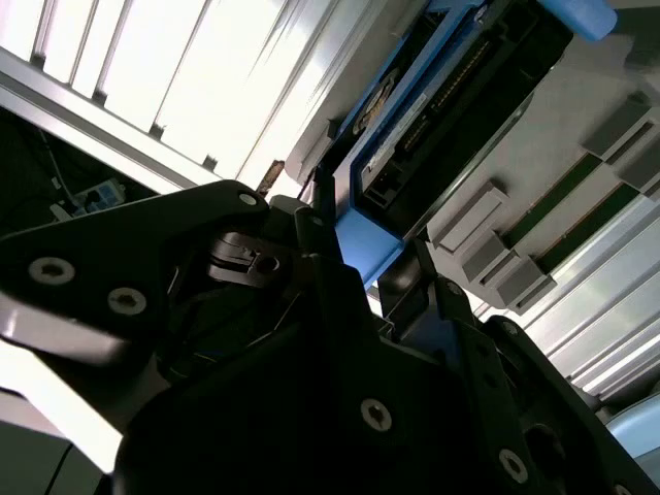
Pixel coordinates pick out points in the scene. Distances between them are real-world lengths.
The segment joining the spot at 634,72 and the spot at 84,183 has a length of 132.1 centimeters.
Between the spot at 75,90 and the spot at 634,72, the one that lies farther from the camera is the spot at 75,90.
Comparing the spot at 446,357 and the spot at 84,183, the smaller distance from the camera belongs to the spot at 446,357.
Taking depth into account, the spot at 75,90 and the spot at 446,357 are 28.0 centimeters apart.
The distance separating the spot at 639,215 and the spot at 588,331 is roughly 10.7 centimeters.
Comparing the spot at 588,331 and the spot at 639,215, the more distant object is the spot at 588,331.
